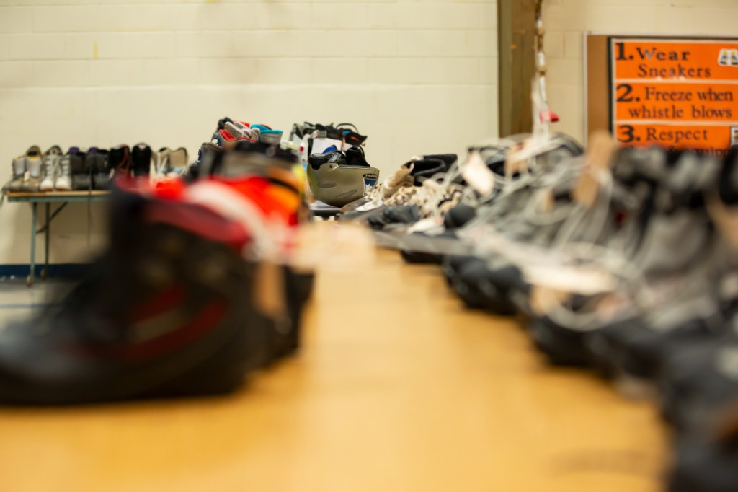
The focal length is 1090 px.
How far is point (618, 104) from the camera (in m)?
3.786
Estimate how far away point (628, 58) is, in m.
3.801
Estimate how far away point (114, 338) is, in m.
1.601
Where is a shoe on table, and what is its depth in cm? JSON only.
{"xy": [32, 169], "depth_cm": 384.0}
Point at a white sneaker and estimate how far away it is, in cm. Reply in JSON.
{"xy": [50, 168], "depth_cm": 384.2}
